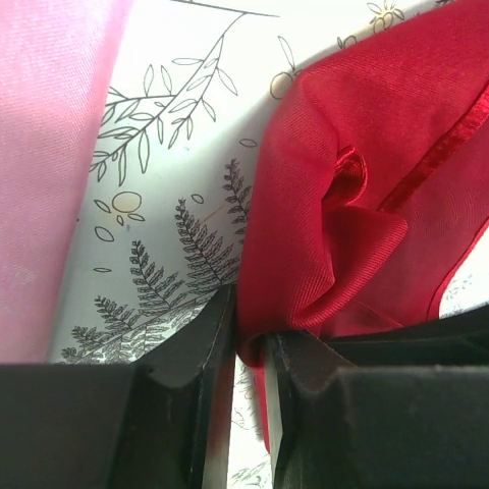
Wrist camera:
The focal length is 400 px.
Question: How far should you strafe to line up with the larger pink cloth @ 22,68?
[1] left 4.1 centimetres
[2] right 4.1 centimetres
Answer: [1]

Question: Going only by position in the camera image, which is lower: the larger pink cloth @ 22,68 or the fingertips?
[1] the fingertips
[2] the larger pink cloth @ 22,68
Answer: [1]

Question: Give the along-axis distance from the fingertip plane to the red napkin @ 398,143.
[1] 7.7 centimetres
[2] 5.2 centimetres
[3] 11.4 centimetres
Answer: [2]

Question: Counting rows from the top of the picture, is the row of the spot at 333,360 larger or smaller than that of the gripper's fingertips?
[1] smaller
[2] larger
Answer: [2]

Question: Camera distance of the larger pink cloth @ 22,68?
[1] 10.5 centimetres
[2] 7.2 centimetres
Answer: [2]

